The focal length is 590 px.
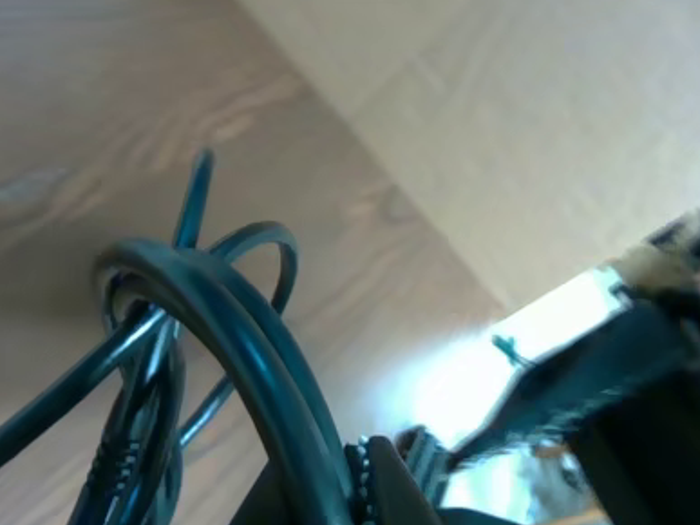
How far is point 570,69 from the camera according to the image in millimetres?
790

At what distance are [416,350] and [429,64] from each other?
41.1cm

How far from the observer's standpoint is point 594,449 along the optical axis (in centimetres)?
20.9

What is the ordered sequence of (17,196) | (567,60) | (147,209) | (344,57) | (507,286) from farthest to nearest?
(507,286) → (344,57) → (567,60) → (147,209) → (17,196)

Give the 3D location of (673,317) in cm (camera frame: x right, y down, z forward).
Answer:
(10.5, 1.8, 19.2)

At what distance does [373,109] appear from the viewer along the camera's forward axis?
909 mm

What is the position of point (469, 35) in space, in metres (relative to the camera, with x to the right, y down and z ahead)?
(0.165, -0.314, 0.816)

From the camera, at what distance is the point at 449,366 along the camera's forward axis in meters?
0.78

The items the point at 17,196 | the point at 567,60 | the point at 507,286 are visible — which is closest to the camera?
the point at 17,196

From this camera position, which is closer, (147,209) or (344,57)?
(147,209)

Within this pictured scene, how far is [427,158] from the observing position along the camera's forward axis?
0.91 m

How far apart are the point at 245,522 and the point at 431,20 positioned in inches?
33.57

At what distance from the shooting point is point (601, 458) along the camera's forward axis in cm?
20.8

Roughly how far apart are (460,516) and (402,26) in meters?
0.67

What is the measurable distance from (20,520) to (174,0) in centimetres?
67.0

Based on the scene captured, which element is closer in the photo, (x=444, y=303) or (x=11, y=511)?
(x=11, y=511)

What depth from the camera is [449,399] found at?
2.453ft

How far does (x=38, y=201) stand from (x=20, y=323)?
4.64 inches

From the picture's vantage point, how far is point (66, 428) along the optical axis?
0.42 meters

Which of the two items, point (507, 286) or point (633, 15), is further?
point (507, 286)

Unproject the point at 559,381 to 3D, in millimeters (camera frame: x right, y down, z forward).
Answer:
(60, 34, 170)

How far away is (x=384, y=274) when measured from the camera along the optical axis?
0.79m

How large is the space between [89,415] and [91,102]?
33.1 cm
